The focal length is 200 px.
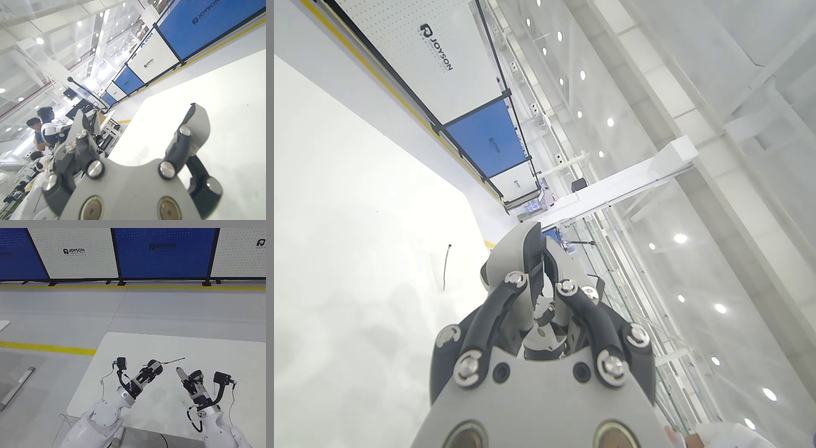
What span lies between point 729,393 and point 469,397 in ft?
17.719

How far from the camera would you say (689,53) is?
212.8 centimetres

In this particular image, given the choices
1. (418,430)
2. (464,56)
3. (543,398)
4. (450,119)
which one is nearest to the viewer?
(543,398)

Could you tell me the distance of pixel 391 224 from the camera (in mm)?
357

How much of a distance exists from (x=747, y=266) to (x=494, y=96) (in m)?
3.547

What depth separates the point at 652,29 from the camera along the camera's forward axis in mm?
2396

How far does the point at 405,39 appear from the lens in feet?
4.541

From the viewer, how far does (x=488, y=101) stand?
2074 mm

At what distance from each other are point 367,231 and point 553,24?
18.469ft

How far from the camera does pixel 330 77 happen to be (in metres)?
1.016

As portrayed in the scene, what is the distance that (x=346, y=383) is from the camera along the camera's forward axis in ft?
0.641

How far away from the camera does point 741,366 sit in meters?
2.815

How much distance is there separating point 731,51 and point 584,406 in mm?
3127

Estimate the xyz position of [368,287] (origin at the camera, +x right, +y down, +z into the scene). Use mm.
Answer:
(-241, 72, 270)

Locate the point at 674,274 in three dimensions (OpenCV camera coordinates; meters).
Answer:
(2.554, 0.721, 3.661)

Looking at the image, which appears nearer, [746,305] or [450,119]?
[450,119]

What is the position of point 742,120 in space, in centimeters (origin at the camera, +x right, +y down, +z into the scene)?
(208.2, -119.2, 189.2)

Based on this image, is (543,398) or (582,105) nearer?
(543,398)

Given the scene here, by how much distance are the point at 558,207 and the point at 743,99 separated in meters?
2.371

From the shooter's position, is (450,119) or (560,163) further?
(560,163)

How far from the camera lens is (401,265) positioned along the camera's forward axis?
1.127ft

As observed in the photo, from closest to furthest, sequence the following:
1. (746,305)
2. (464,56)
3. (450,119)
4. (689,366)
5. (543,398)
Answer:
(543,398) → (464,56) → (450,119) → (746,305) → (689,366)

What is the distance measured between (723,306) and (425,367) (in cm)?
397.2
